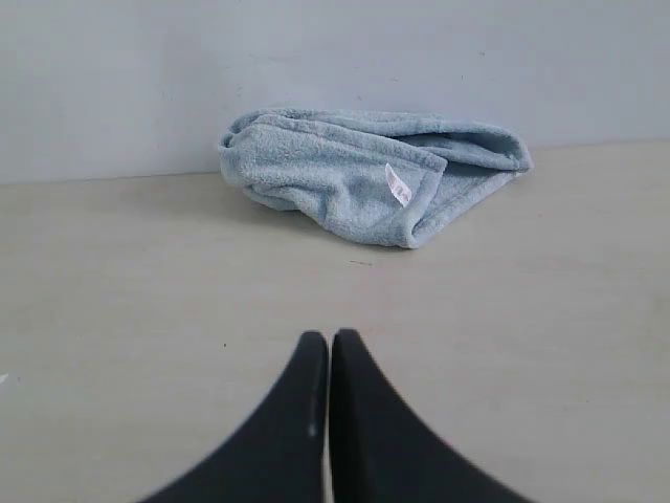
If I'm looking through this camera, how far away is the towel? (in mm) No need to be exact.

About 565 millimetres

longest dimension the towel
(in mm) No need to be exact.

About 323 millimetres

